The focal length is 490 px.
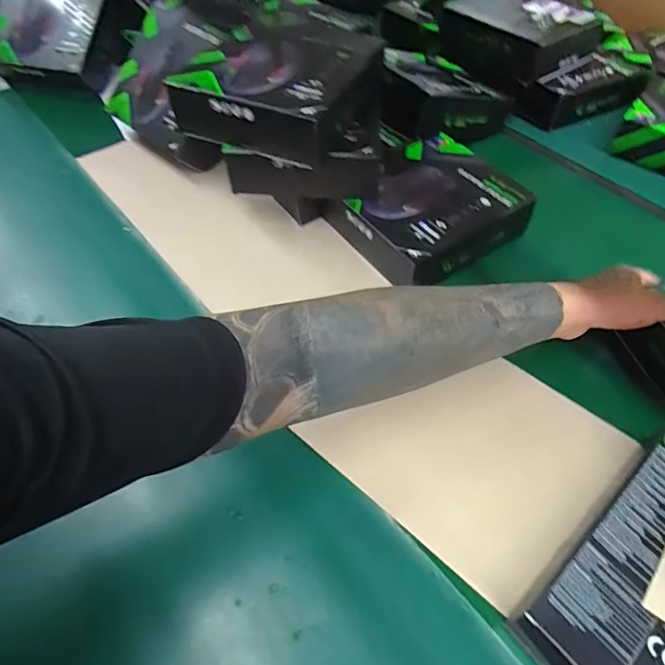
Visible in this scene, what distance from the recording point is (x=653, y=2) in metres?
1.242

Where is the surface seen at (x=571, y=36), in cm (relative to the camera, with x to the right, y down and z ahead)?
(32.3, -39.9, 61.7)

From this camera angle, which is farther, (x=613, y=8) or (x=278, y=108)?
(x=613, y=8)

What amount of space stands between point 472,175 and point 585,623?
1.420 ft

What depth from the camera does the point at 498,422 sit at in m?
0.414

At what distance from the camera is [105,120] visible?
2.193ft

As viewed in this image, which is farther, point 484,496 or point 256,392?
point 484,496

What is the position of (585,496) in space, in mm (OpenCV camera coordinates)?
(204, 132, 386)

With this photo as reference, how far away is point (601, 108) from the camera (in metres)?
0.684

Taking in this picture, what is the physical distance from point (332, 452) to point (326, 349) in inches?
4.68

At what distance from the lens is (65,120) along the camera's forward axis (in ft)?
2.298

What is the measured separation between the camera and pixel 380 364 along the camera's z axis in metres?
0.326

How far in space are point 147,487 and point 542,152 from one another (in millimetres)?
640

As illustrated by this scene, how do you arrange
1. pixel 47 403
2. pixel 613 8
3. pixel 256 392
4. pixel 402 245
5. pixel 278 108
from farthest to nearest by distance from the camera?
pixel 613 8 → pixel 402 245 → pixel 278 108 → pixel 256 392 → pixel 47 403

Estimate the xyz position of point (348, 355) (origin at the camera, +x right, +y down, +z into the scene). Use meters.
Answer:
(0.011, 0.014, 0.314)

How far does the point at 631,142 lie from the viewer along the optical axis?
0.608 metres

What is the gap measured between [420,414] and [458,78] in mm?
498

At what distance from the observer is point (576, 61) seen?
0.674 meters

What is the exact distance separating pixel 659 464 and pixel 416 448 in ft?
0.576

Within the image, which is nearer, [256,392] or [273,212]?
[256,392]

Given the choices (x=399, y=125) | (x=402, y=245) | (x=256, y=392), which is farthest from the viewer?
(x=399, y=125)

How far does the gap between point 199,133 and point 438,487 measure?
402 millimetres

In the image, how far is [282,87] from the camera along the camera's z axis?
446 mm
